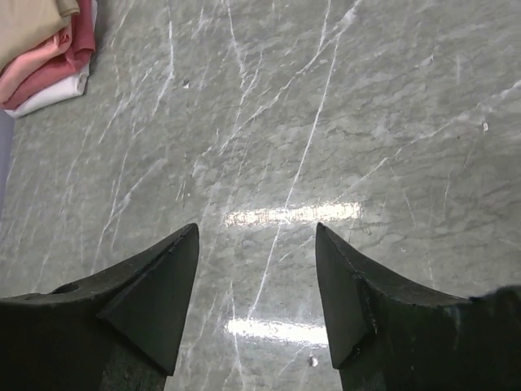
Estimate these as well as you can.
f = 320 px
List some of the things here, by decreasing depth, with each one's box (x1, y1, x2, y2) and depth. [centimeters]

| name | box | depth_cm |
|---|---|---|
| folded white cloth | [6, 0, 98, 118] | 56.5 |
| folded pink cloth | [0, 0, 95, 110] | 55.0 |
| folded pink cloth | [0, 24, 72, 102] | 54.5 |

